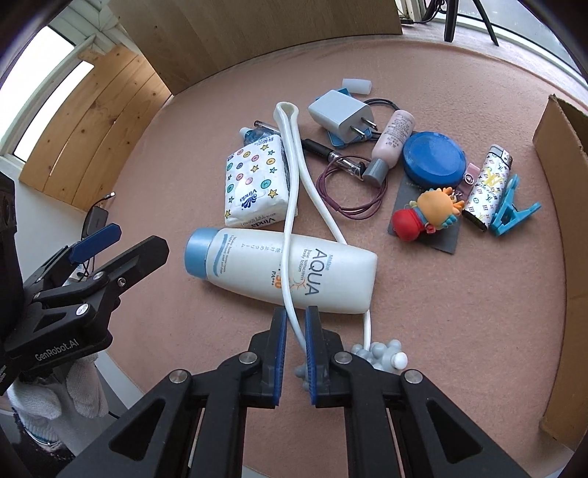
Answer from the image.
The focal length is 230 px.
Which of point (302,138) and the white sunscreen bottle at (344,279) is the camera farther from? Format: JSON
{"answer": "point (302,138)"}
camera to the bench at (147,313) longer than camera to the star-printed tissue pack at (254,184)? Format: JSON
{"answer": true}
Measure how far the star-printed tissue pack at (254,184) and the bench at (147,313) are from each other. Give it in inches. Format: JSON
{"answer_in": 7.1}
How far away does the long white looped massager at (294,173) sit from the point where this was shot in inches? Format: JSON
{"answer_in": 5.9}
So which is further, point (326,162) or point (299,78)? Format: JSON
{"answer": "point (299,78)"}
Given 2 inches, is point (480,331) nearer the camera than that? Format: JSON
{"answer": false}
